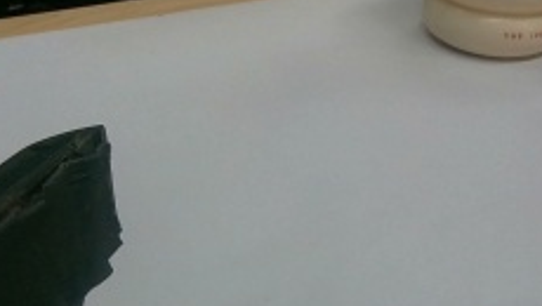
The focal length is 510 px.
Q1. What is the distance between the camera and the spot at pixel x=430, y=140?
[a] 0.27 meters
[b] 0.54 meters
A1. [a]

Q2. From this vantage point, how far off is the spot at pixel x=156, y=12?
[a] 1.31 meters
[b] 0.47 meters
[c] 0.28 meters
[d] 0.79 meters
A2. [b]

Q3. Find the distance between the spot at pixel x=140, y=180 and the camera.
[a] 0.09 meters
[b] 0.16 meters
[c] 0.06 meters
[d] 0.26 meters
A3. [d]

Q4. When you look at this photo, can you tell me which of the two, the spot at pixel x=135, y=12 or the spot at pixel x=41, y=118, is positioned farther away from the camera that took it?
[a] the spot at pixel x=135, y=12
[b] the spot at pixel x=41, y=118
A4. [a]

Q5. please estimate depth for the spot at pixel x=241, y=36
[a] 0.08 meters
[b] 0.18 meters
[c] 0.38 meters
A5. [c]

